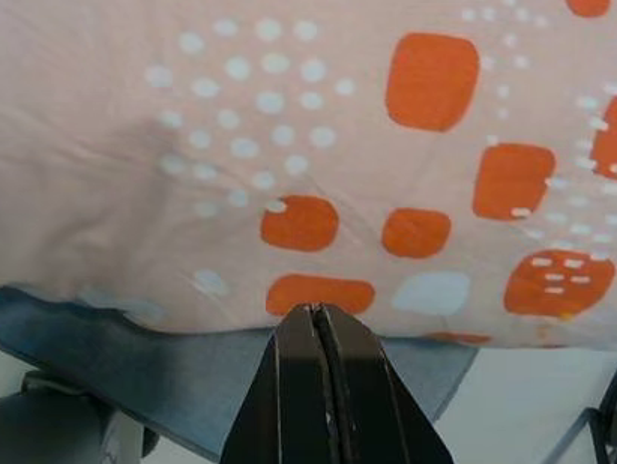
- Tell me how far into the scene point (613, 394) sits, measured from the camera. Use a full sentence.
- Along the camera's viewing axis, point (613, 394) is 90.6 cm out.
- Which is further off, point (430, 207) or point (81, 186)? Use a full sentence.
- Of point (430, 207) and point (81, 186), the one farther from the camera is point (430, 207).
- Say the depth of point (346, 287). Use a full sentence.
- The distance between the camera and point (346, 287) comes out to 22.1 cm.
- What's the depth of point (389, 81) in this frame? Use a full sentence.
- The picture puts point (389, 81) at a depth of 18.5 cm.
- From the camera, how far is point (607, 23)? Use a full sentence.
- By my estimate, point (607, 23) is 20.0 cm from the camera.
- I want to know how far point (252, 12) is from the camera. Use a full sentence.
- Along the camera's viewing axis, point (252, 12) is 16.9 cm out.
